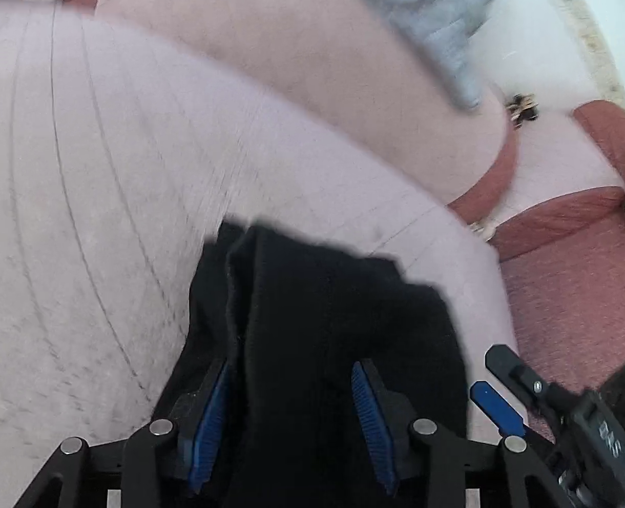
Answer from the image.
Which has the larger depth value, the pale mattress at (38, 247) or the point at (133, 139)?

The point at (133, 139), it's more distant.

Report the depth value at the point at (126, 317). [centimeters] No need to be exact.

I'd say 14 cm.

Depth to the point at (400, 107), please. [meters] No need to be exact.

Around 0.39 m.

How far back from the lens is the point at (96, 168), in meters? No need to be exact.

Its depth is about 0.16 m.

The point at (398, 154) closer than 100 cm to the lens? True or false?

True.

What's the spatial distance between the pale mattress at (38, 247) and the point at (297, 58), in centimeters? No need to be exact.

About 36 cm, straight-line.

